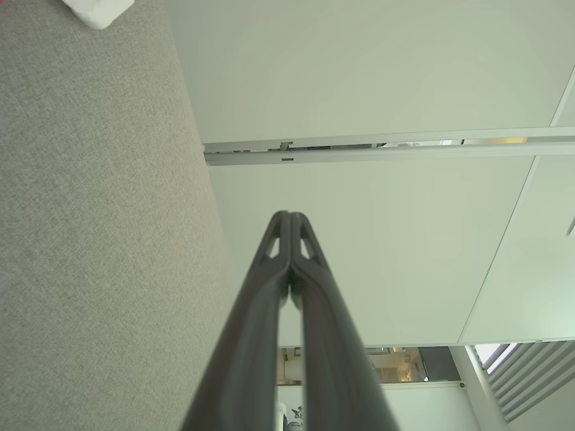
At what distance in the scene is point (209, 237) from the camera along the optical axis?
456 millimetres

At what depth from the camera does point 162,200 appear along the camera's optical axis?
0.304m

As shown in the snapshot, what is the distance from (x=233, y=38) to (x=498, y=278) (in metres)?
1.269

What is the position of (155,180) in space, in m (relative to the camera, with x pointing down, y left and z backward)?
(-0.036, 0.134, -0.292)

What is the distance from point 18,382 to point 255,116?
0.741 meters

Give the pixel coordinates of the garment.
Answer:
(94, 11)

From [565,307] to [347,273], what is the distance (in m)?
1.004

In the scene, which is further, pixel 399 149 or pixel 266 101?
pixel 399 149

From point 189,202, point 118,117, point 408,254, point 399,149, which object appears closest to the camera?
point 118,117

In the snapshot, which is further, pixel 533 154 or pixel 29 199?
pixel 533 154

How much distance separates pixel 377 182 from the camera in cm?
92.8

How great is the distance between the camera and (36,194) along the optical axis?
0.163 metres

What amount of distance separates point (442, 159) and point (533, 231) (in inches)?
19.89

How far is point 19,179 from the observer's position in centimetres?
15.3

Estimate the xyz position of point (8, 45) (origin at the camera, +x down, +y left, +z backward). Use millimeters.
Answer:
(-91, 150, -142)

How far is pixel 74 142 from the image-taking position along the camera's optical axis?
189 millimetres

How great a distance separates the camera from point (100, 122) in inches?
8.39

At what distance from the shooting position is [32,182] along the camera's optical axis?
0.524 ft
